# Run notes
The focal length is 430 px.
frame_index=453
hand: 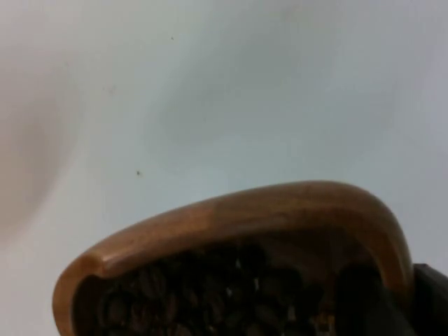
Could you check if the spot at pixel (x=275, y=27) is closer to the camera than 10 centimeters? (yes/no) No.
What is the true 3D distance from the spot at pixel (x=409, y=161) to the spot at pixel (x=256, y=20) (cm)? A straight line from the spot at pixel (x=409, y=161) to the spot at pixel (x=256, y=20) would be 16.0 centimeters long.
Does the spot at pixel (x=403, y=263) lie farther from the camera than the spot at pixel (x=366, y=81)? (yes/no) No.
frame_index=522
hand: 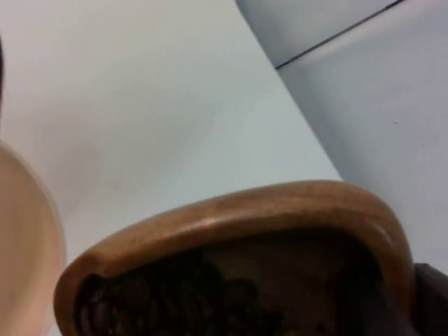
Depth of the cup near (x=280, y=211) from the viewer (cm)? From where the picture was taken, the cup near (x=280, y=211) is about 8.5 centimeters away.
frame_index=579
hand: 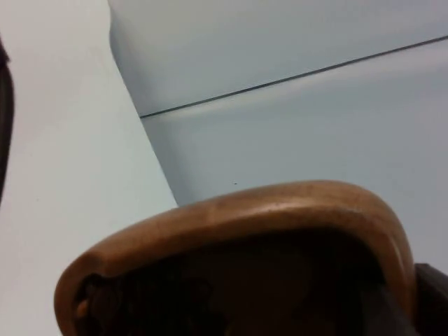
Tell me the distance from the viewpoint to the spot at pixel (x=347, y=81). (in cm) The distance between the lens and the spot at pixel (x=347, y=81) is 44.2 centimeters.
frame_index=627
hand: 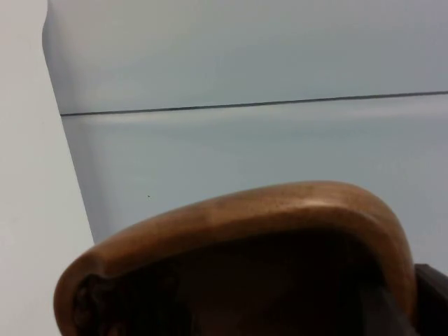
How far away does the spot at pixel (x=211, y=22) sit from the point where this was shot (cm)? The spot at pixel (x=211, y=22) sits 44.5 centimeters from the camera.
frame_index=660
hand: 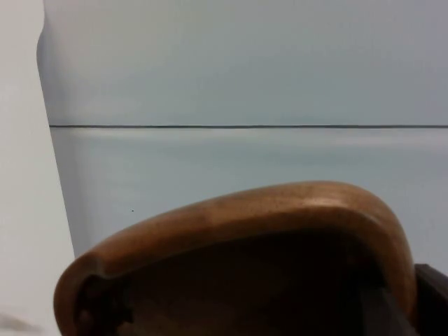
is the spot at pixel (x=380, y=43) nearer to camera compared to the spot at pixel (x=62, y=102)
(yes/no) Yes.
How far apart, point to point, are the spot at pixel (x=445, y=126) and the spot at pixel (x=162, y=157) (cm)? A straight line from the spot at pixel (x=445, y=126) to the spot at pixel (x=162, y=157) would be 33.4 centimeters long.
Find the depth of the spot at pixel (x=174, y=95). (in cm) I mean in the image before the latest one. The distance between the lens and the spot at pixel (x=174, y=95) is 49.2 centimeters.
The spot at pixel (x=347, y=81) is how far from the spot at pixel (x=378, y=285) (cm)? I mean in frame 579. The 3D distance between the spot at pixel (x=378, y=285) and the spot at pixel (x=347, y=81) comes to 37.3 centimeters.
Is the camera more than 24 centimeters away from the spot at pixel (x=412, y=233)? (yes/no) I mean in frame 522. Yes.
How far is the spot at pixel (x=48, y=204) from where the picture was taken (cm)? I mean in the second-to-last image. The depth at the spot at pixel (x=48, y=204) is 49.0 centimeters.
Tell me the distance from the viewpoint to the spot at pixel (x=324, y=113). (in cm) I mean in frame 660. The spot at pixel (x=324, y=113) has a depth from the camera of 49.3 centimeters.
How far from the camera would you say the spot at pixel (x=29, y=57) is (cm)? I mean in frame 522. The spot at pixel (x=29, y=57) appears at a camera distance of 33.8 centimeters.
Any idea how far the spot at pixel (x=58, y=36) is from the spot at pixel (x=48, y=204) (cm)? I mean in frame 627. The 3D distance between the spot at pixel (x=58, y=36) and the spot at pixel (x=48, y=204) comes to 20.0 centimeters.
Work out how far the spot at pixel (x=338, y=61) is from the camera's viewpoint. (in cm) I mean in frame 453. From where the picture was taken, the spot at pixel (x=338, y=61) is about 33.0 centimeters away.
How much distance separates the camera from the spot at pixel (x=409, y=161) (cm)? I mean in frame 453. As far as I can tell, the spot at pixel (x=409, y=161) is 33.3 centimeters from the camera.
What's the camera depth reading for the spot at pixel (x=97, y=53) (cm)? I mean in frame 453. The distance from the camera to the spot at pixel (x=97, y=53) is 32.3 centimeters.
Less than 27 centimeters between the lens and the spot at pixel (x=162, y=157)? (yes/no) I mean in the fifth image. No.
